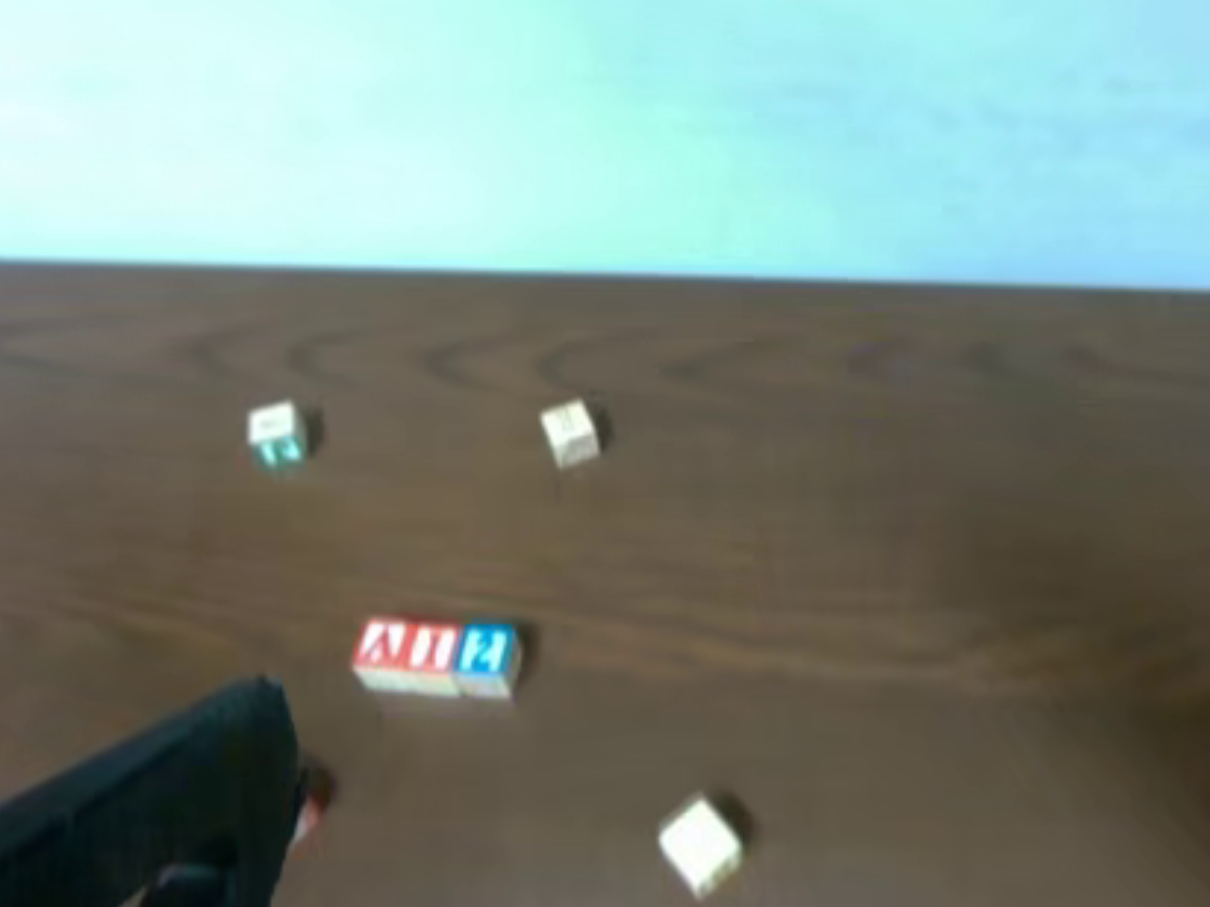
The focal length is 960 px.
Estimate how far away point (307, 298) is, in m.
0.80
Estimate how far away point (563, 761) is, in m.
0.54
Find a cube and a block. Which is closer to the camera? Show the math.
Cube: at (278, 425), depth ≈ 66.5 cm
Block: at (699, 840), depth ≈ 47.8 cm
Compare the depths: 47.8 < 66.5
Closer to the camera: block
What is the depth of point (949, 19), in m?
0.64
